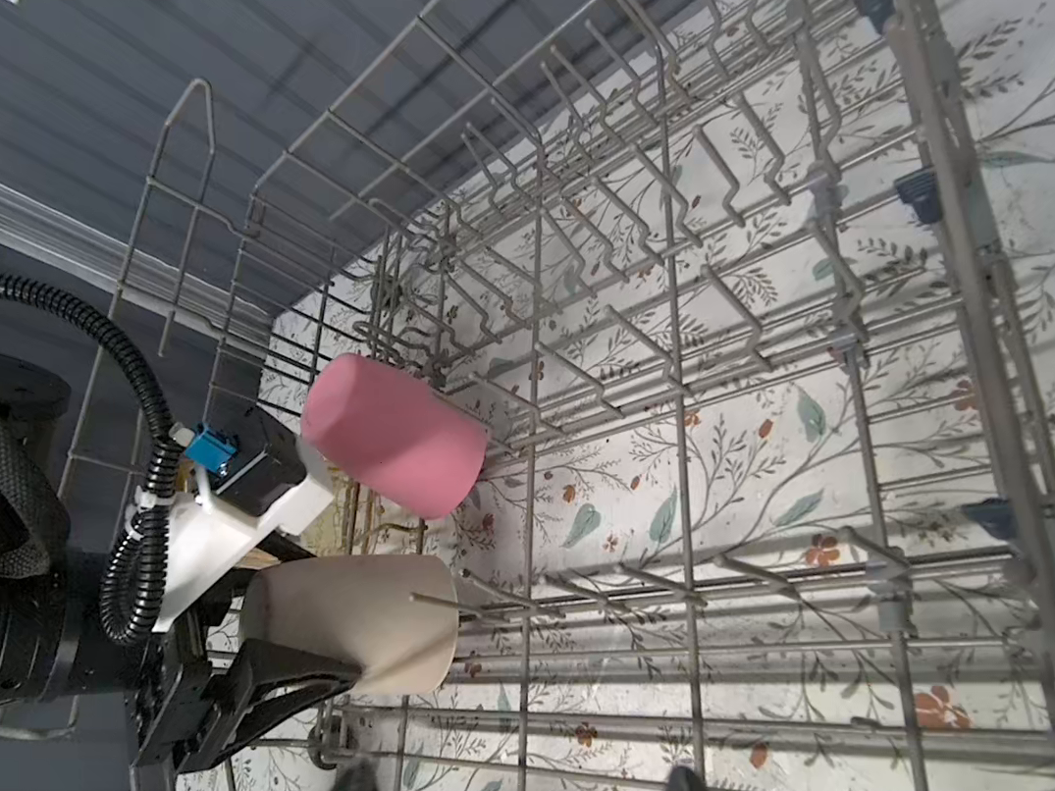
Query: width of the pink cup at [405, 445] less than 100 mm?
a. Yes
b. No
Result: a.
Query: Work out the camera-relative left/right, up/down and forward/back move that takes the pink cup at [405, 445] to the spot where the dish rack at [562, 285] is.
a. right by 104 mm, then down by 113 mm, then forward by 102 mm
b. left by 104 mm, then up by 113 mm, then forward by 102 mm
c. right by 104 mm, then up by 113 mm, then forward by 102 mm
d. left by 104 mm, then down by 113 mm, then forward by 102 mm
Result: c.
